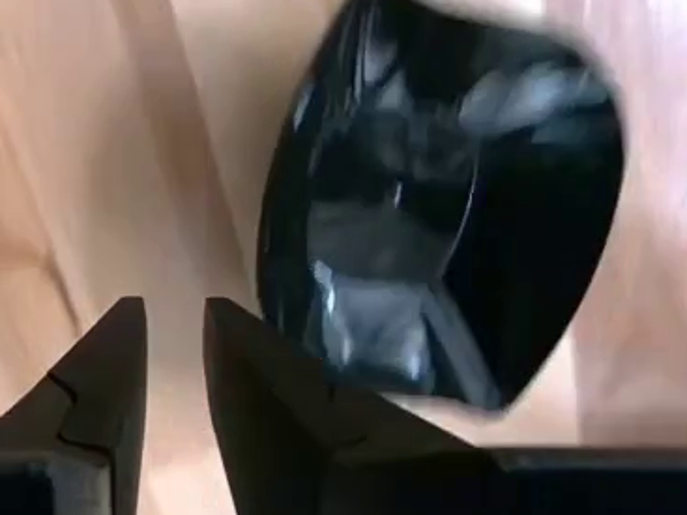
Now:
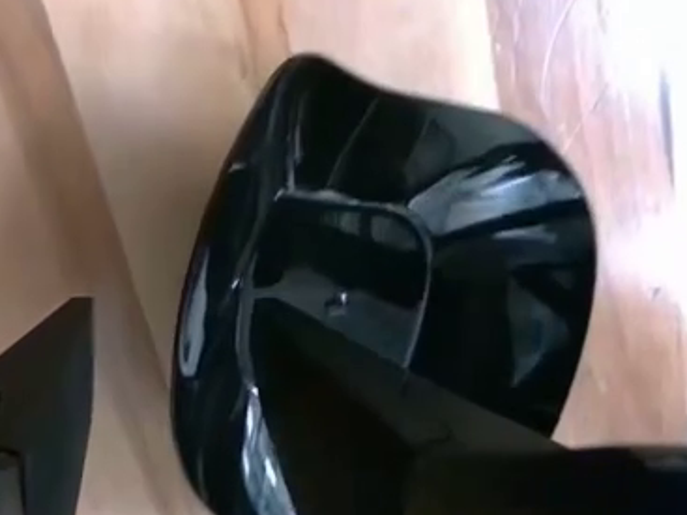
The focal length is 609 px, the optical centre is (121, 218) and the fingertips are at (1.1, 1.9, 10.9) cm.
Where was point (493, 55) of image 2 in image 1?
out of view
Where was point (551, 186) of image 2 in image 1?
[580, 94]
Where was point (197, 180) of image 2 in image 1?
[277, 89]
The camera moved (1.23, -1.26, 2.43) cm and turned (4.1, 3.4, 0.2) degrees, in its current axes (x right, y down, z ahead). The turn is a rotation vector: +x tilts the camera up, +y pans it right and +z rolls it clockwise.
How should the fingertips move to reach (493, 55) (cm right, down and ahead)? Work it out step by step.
Match in image 1: out of view, so can't triangulate
Depth ≈ 12.7 cm
Right of the camera = (x - centre x) × depth / focal length = (493 - 121) × 12.7 / 609 = 7.8 cm
Down from the camera = (y - centre y) × depth / focal length = (55 - 218) × 12.7 / 609 = -3.4 cm
From the fingertips = (right, down, depth) - fingertips = (7.8, -3.4, 12.7) - (1.1, 1.9, 10.9) = (6.7, -5.3, 1.8) cm
Is that point where the fingertips would close? no
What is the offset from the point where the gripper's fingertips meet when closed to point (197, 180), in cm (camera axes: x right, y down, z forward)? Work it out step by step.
Match in image 1: (277, 89)
Lens distortion: small
Corrected for the turn = (277, 89) rotated by (-4.1, -3.4, -0.2) degrees = (237, 135)
Shift in y = 135 - 180 = -45 px
Pixels from centre = 135 - 218 = -83 px
Depth = (focal length × move down - pixels from centre × move ahead) / shift = (609 × (-1.26) - (-83) × 2.43) / (-45) = (-767.34 - (-201.69)) / (-45) = -565.65 / (-45) = 12.6 cm
Right of the camera = (x - centre x) × depth / focal length = (197 - 121) × 12.6 / 609 = 1.6 cm
Down from the camera = (y - centre y) × depth / focal length = (180 - 218) × 12.6 / 609 = -0.8 cm
From the fingertips = (right, down, depth) - fingertips = (1.6, -0.8, 12.6) - (1.1, 1.9, 10.9) = (0.5, -2.7, 1.7) cm
Is that point where the fingertips would close? no
